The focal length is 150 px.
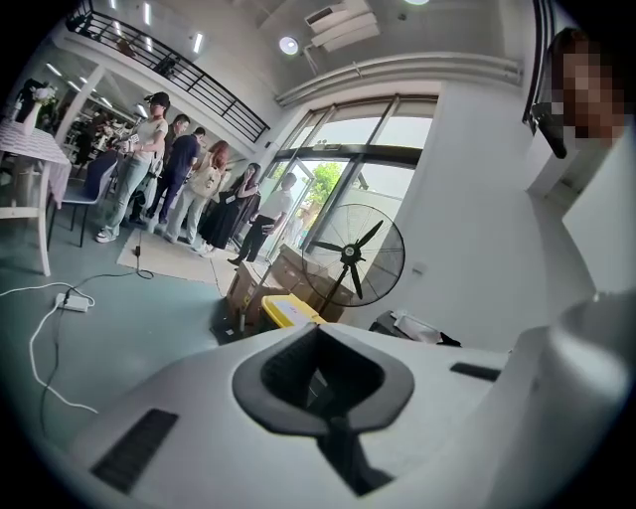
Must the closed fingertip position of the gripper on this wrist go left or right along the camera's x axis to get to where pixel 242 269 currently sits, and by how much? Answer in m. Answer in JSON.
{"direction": "left", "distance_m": 0.733}

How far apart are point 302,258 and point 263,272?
421mm

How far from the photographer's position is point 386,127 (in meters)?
2.09

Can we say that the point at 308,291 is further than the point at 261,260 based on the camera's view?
No

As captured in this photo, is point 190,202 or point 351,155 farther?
point 351,155

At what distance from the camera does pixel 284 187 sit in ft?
7.40

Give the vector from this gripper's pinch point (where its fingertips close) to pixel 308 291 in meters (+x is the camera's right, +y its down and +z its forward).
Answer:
(-0.104, 0.373, 1.473)

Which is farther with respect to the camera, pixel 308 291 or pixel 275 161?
pixel 275 161

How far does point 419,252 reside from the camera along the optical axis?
44.28 inches

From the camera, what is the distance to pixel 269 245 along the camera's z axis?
142.42 inches

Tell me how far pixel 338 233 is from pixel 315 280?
508 mm

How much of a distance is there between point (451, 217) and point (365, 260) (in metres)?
0.88

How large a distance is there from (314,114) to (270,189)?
3.16 metres

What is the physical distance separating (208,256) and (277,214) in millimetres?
1309

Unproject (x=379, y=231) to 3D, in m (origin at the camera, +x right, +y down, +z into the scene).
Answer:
(0.479, -0.165, 1.110)

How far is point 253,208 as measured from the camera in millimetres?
2963

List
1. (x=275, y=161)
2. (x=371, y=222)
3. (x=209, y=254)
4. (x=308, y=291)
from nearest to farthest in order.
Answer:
(x=371, y=222) < (x=308, y=291) < (x=209, y=254) < (x=275, y=161)

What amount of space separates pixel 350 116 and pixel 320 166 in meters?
1.52

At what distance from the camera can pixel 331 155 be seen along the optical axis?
8.337 ft

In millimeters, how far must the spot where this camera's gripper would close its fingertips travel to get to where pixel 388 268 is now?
1058

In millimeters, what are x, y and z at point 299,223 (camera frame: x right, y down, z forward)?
(-420, -689, 3474)

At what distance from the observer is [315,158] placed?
2858 millimetres

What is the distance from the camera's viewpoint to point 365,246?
3.643ft

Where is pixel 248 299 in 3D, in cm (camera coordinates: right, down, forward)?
(-57.3, 39.7, 116.0)

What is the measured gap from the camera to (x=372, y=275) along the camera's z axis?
3.612ft

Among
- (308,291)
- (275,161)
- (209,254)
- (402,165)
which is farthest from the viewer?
(275,161)

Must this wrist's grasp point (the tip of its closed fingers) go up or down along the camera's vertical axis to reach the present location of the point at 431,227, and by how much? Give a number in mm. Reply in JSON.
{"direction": "up", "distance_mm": 273}
